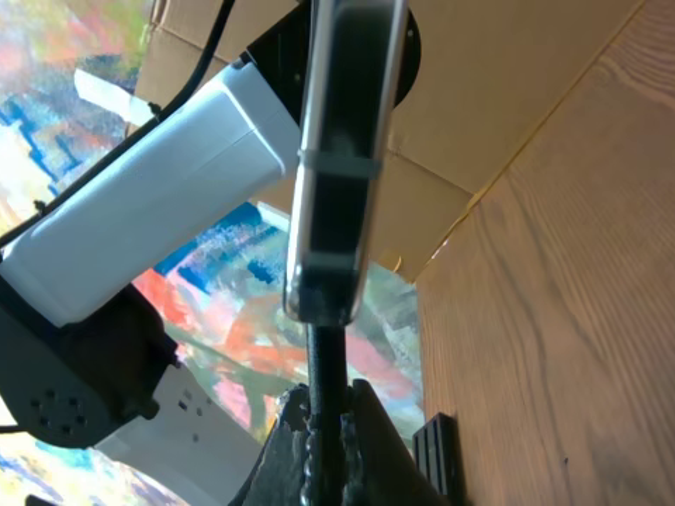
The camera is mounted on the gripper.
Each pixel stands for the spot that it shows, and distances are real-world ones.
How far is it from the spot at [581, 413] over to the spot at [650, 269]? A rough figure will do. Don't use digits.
Five inches.
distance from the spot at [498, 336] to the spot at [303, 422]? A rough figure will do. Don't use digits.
Twenty-one inches.
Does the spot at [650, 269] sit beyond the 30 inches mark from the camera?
No.
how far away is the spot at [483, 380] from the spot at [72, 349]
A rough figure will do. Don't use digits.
Eighteen inches.
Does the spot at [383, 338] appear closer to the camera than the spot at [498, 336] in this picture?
No.
